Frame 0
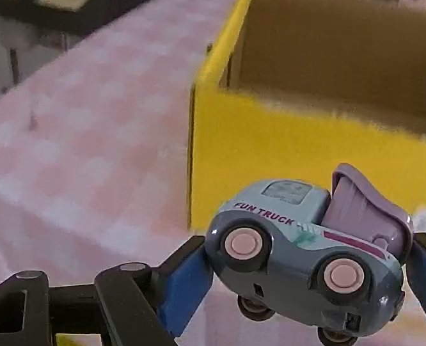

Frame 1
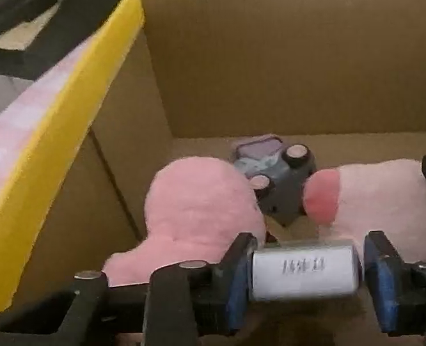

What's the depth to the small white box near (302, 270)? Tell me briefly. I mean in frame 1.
About 125 mm.

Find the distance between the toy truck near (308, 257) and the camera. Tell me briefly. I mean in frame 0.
It's about 116 mm away.

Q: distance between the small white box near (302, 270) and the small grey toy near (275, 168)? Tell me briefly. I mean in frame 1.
123 mm or so.

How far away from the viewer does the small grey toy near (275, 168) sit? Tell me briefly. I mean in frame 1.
Estimated at 245 mm.

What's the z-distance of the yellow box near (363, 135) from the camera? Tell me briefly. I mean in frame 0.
The yellow box near (363, 135) sits about 249 mm away.

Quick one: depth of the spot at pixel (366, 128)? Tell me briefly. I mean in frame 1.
It's about 303 mm away.

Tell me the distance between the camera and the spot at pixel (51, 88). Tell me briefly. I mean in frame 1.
About 427 mm.

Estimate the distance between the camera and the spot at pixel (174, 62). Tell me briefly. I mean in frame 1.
Approximately 291 mm.

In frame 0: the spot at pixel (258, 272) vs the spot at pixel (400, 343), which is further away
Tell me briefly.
The spot at pixel (400, 343), I'd say.

